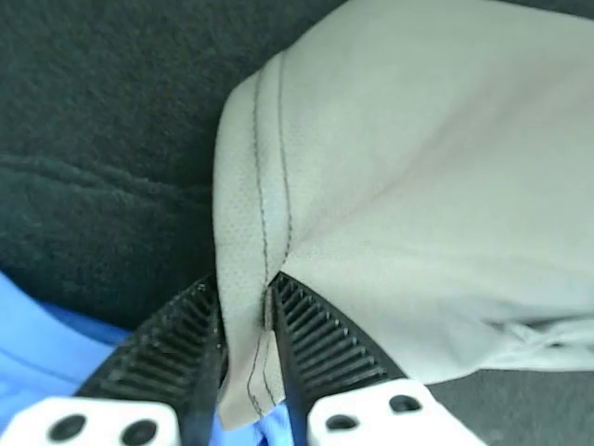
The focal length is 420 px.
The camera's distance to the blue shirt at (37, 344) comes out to 0.138 m.
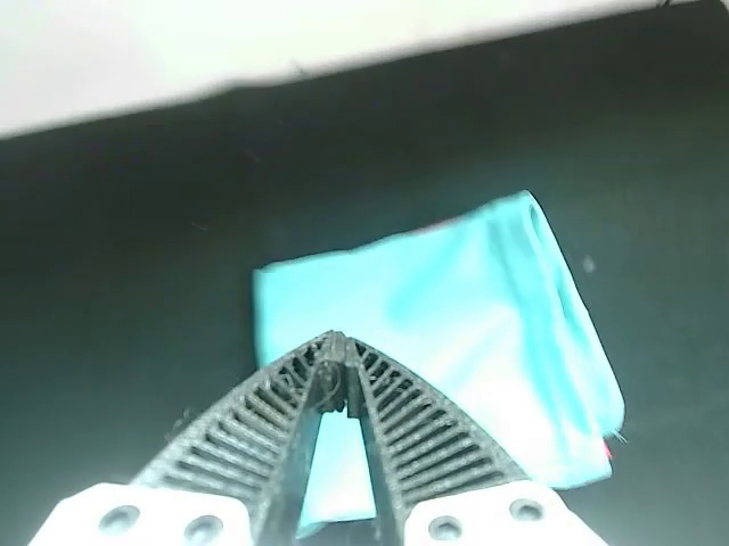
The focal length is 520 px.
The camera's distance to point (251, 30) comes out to 0.364 m.
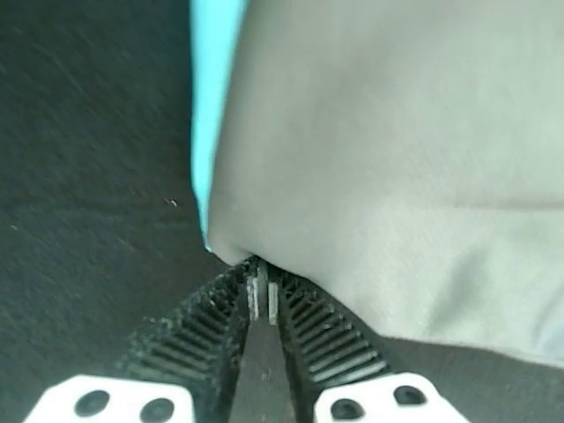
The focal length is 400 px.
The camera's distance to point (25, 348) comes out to 0.185 m.
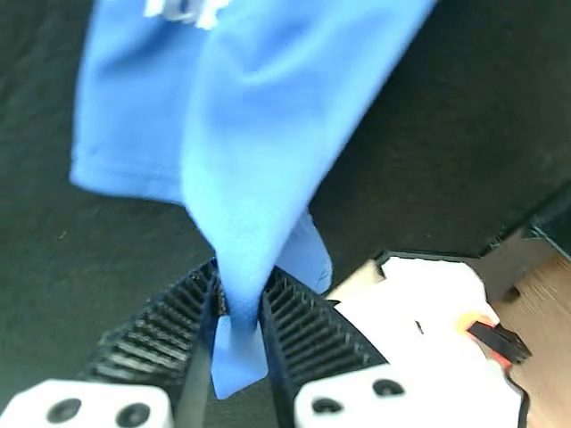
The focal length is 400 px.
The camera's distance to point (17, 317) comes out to 0.264 m.
